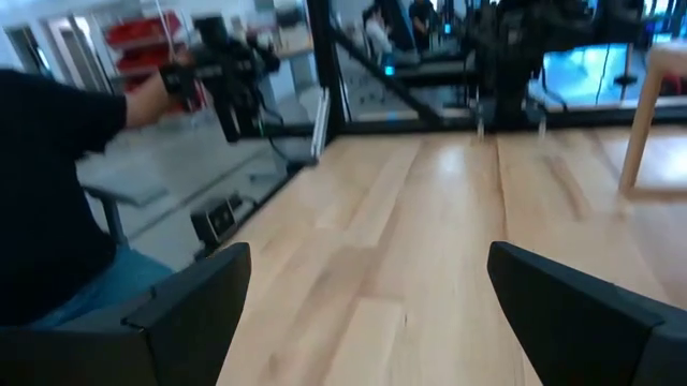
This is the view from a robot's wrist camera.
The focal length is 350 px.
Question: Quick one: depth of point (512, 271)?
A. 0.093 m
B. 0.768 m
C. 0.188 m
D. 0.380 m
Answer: A. 0.093 m

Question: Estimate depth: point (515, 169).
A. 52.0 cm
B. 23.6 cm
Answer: A. 52.0 cm

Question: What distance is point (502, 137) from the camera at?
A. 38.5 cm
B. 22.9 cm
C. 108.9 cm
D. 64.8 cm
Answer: D. 64.8 cm

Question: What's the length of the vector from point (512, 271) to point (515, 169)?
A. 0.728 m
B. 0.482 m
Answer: B. 0.482 m

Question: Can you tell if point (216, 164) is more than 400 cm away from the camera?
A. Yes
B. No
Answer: B. No

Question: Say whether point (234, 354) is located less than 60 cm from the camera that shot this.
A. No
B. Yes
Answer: B. Yes

